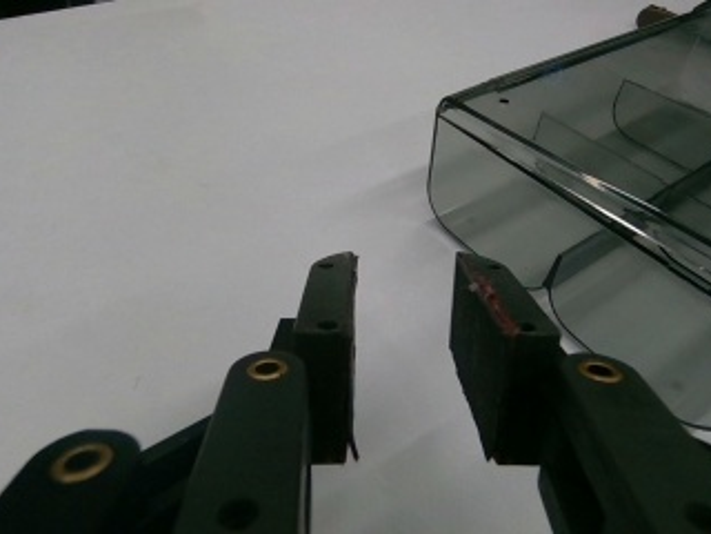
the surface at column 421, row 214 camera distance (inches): 7.9
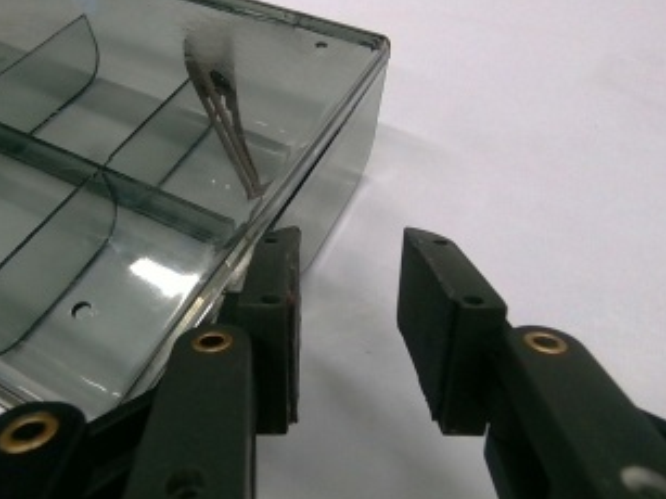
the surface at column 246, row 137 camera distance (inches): 6.8
